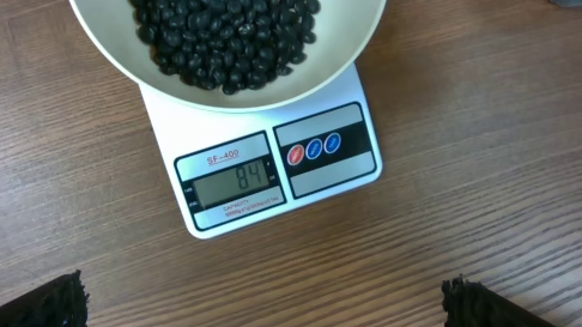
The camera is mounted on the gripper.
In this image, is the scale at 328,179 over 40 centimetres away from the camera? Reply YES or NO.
NO

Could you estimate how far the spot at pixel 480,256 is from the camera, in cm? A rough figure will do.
33 centimetres

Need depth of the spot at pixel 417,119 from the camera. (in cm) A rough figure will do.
32 centimetres

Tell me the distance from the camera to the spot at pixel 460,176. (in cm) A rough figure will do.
33 centimetres

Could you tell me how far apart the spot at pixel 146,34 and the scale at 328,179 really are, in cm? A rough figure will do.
16 centimetres

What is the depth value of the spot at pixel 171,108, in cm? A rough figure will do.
27 centimetres

